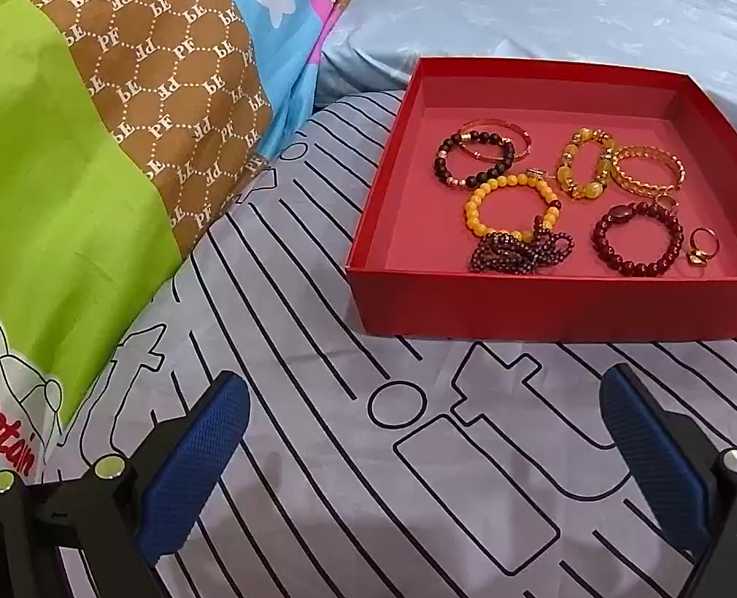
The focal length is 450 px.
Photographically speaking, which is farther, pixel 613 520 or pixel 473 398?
pixel 473 398

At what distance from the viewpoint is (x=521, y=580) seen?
142 millimetres

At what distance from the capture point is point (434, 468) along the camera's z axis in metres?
0.178

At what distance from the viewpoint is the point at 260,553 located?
0.164 meters

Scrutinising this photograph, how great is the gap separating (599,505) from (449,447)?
69 millimetres

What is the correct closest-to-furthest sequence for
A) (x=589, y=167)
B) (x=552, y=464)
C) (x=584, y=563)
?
(x=584, y=563), (x=552, y=464), (x=589, y=167)

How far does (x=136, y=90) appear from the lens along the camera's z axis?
0.254 metres

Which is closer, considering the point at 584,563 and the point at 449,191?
the point at 584,563

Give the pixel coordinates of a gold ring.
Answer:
[703, 247]

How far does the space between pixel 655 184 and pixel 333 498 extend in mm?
281

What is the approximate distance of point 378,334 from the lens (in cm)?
22.6

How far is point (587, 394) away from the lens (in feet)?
0.606

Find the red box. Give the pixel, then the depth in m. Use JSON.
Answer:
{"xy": [580, 308], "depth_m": 0.179}

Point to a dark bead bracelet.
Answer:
(473, 160)

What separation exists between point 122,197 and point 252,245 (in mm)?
92

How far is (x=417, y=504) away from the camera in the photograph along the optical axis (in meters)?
0.170

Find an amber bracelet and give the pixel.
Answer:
(587,165)

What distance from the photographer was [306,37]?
390mm

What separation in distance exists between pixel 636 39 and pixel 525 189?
279mm

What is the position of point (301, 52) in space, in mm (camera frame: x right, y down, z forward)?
(-71, -234, 383)

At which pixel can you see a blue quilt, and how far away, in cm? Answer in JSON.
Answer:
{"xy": [675, 16], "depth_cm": 40.7}

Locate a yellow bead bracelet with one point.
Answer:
(506,207)

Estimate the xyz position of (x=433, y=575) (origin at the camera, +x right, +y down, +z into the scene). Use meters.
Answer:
(0.022, 0.109, 0.150)
